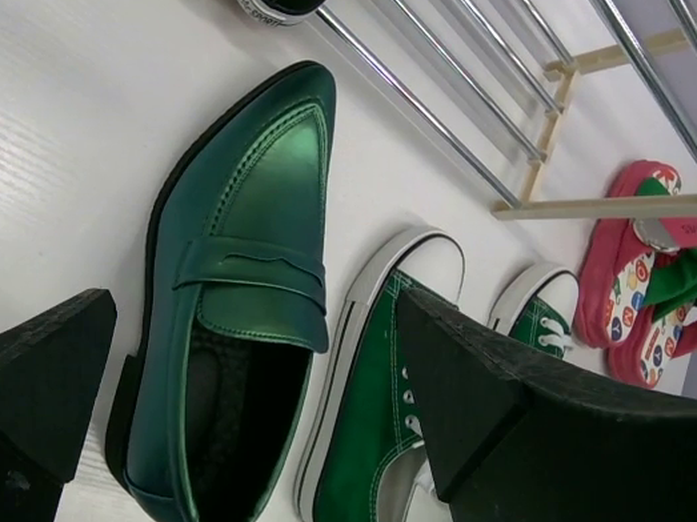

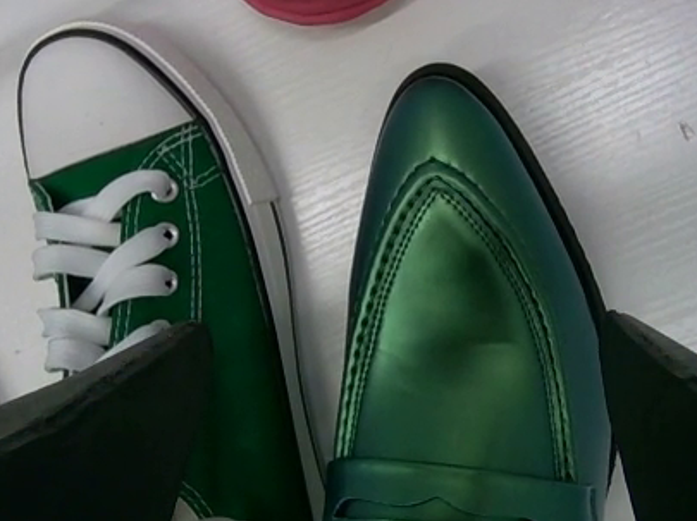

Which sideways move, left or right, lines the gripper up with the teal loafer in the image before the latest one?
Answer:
left
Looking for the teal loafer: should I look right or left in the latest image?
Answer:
right
